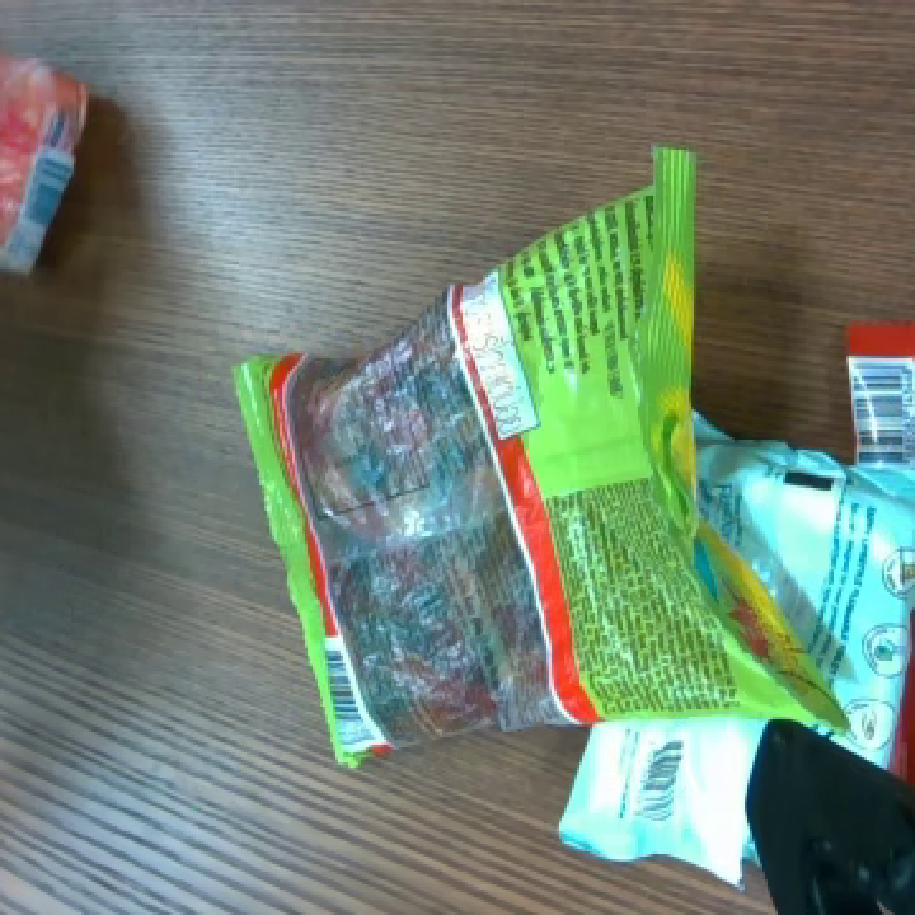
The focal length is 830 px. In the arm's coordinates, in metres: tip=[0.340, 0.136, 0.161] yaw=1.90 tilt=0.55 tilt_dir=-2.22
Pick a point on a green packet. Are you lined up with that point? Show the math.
Green packet: pixel (522, 593)
Where the gripper would land: (519, 597)
Offset right in the image ≈ 0.001 m
Offset up in the image ≈ 0.001 m
Image right, in the arm's axes = (cos(yaw), sin(yaw)) = (cos(1.90), sin(1.90)) = (-0.323, 0.946)
Image up, in the arm's axes = (-sin(yaw), cos(yaw)) = (-0.946, -0.323)
Move = offset right * image right + offset up * image up = 0.001 * (-0.323, 0.946) + 0.001 * (-0.946, -0.323) = (-0.001, 0.001) m
New position = tip + move = (0.340, 0.136) + (-0.001, 0.001) = (0.339, 0.137) m
Distance to move = sqrt((-0.001)^2 + 0.001^2) = 0.001 m
Lined up (within 0.02 m)? 0.001 < 0.02, so yes
